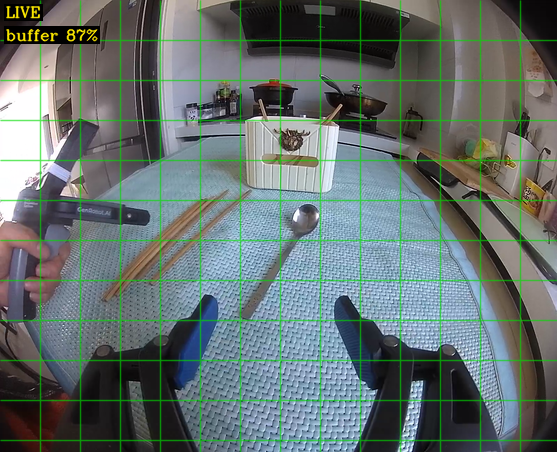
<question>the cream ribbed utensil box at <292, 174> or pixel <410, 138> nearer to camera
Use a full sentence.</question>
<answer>Of the cream ribbed utensil box at <292, 174> and pixel <410, 138>, the shallower in depth is the cream ribbed utensil box at <292, 174>.</answer>
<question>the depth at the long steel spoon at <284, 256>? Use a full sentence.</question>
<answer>The long steel spoon at <284, 256> is at a depth of 0.244 m.</answer>
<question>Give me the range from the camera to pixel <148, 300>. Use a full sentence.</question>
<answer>Pixel <148, 300> appears at a camera distance of 0.180 m.</answer>
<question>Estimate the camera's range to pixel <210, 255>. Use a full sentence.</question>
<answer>Seen from the camera, pixel <210, 255> lies at a depth of 0.234 m.</answer>
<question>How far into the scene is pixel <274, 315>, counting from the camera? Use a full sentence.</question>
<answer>From the lens, pixel <274, 315> is about 0.181 m away.</answer>
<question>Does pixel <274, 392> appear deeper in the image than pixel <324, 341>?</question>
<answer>No</answer>
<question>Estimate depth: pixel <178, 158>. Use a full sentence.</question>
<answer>The distance from the camera to pixel <178, 158> is 0.582 m.</answer>
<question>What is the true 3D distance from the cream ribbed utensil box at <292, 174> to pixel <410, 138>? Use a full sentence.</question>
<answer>The distance from the cream ribbed utensil box at <292, 174> to pixel <410, 138> is 1.044 m.</answer>
